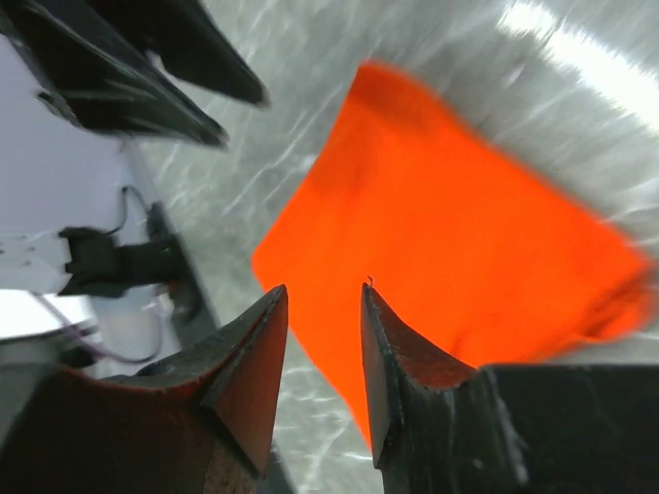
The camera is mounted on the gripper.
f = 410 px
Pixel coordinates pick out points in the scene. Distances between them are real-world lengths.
d(the spot at (72, 283), the spot at (240, 470))	50.0 centimeters.
the spot at (240, 470) camera range	8.5 centimeters.
Euclidean distance the spot at (643, 199) to the spot at (274, 270)	25.8 centimeters.
